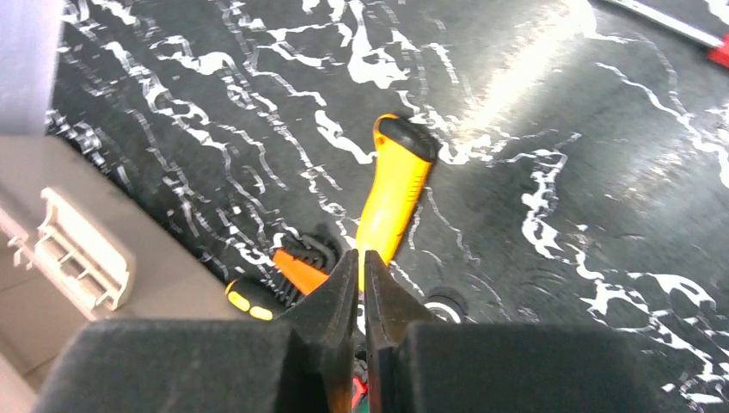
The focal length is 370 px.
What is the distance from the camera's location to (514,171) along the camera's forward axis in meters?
0.221

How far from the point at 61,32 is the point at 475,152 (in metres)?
0.419

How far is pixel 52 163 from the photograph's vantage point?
36.1 cm

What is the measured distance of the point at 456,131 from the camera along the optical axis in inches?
9.02

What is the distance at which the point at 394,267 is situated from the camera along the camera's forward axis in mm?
276

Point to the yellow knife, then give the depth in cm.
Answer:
[394, 194], 24.1 cm

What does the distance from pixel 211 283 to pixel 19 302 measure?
9.27 inches

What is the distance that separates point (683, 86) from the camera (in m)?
0.177

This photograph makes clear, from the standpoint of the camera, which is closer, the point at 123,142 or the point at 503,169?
the point at 503,169

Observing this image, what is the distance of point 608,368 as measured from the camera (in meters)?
0.031

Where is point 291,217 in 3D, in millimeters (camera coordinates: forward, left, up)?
(304, 60, -6)

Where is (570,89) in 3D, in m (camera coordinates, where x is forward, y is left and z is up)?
(0.197, -0.110, 0.065)

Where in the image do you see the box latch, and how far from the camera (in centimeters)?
(82, 249), 27.6 centimeters

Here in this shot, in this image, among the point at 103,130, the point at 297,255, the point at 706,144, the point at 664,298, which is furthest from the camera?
the point at 103,130

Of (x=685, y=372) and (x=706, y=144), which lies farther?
(x=685, y=372)

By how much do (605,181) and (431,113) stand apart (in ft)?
0.345

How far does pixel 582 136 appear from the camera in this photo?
7.92 inches

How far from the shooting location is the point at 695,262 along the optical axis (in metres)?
0.195

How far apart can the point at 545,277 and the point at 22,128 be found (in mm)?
535
